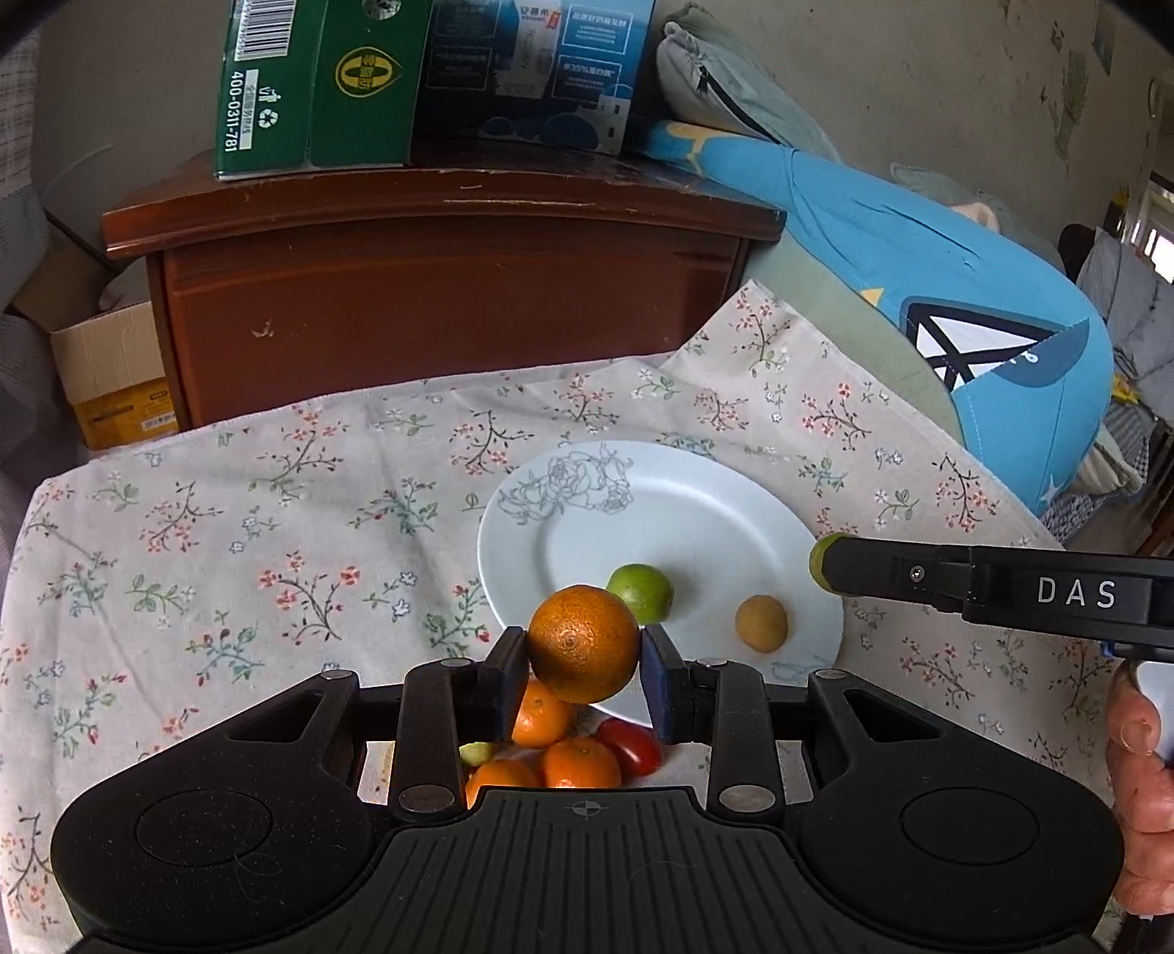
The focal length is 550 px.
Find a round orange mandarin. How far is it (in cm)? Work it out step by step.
Pixel: (582, 641)
Endpoints: (573, 586), (597, 701)
Size in the image = √((597 - 573)² + (701 - 586)²) = 117 px
Actual size ≈ 3.3 cm
Depth = focal length · actual size / size in the image = 550 · 3.3 / 117 = 15.5 cm
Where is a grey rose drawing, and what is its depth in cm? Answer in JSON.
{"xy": [571, 481], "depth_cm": 32.1}
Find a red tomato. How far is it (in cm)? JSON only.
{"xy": [631, 740], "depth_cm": 20.3}
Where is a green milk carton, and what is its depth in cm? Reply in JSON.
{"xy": [315, 81], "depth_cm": 19.1}
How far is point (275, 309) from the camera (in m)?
0.28
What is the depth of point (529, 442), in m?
0.35
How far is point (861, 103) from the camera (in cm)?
71.9
